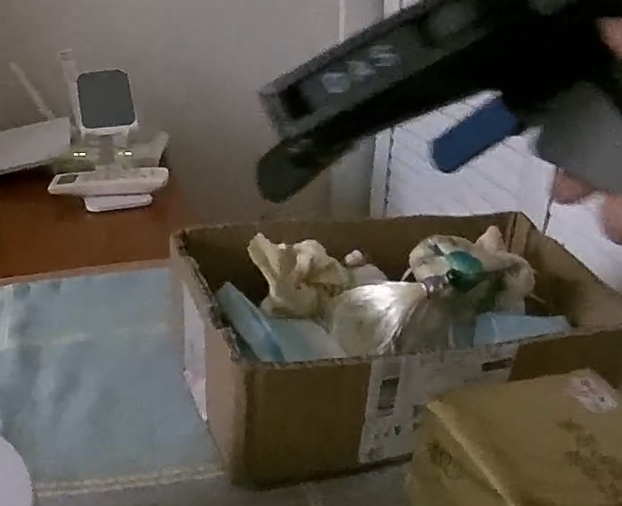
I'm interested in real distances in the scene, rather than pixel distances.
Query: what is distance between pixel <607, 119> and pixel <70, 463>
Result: approximately 10.5 inches
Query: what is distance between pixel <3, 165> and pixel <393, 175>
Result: approximately 22.1 inches
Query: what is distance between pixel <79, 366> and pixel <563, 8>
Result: approximately 12.2 inches
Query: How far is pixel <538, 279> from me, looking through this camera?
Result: approximately 16.2 inches
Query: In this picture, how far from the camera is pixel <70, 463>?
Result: approximately 11.5 inches
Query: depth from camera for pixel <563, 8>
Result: approximately 6.4 inches
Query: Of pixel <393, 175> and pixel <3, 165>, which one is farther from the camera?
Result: pixel <393, 175>
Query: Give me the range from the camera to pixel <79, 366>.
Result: approximately 14.2 inches
